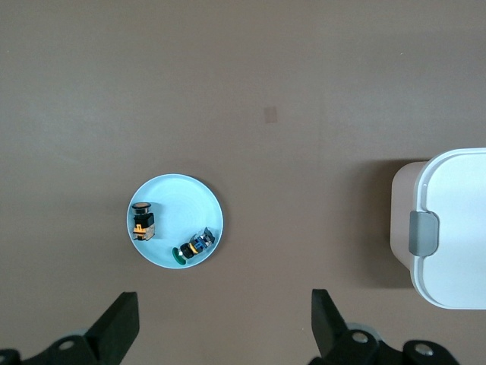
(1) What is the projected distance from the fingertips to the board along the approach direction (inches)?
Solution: not in frame
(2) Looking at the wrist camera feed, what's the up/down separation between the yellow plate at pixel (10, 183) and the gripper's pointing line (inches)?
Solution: not found
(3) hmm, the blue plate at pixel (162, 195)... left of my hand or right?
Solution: left
